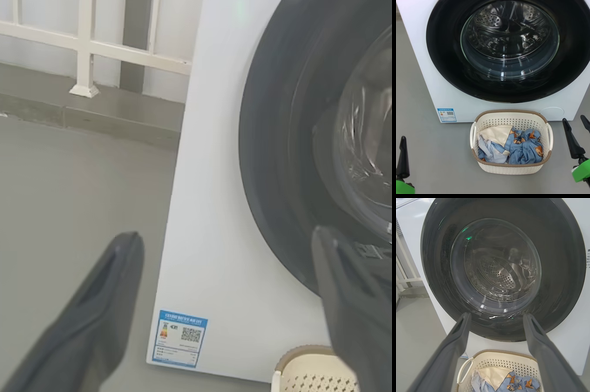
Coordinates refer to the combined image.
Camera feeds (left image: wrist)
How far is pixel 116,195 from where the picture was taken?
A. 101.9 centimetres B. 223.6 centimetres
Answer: A.
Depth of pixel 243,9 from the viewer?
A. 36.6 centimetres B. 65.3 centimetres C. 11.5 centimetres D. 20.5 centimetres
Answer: A.
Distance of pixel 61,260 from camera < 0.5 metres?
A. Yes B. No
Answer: B.
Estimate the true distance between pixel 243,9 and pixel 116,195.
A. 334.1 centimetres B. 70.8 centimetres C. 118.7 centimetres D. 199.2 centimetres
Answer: B.
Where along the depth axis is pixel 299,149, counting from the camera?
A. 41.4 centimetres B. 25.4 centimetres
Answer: A.
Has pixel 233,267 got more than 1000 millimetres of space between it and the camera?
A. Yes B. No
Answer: B.
